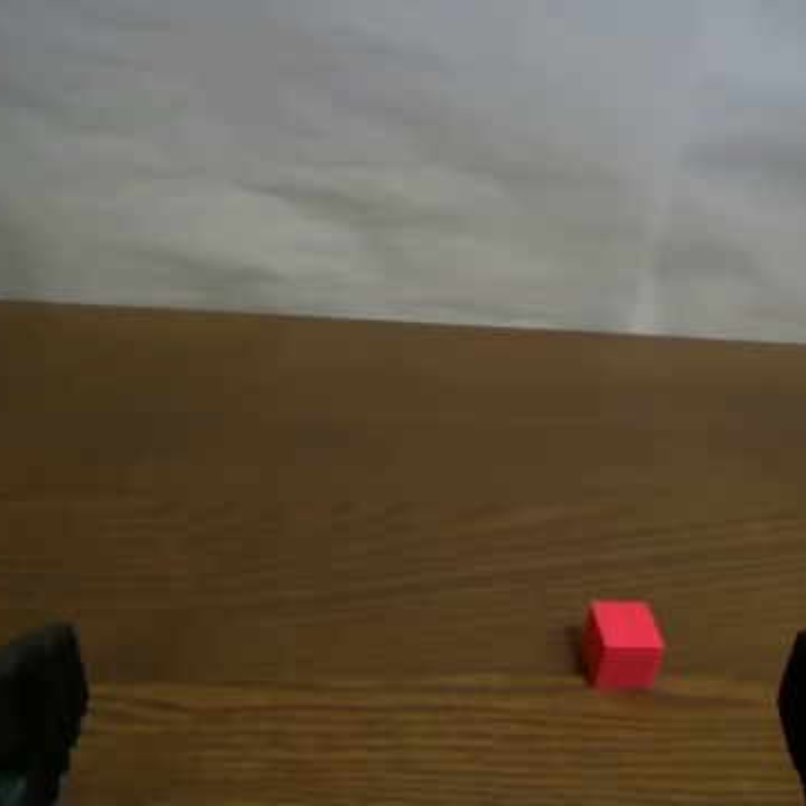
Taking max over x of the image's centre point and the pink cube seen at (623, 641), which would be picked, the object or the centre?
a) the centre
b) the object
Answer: b
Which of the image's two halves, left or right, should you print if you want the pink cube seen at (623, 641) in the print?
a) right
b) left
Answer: a
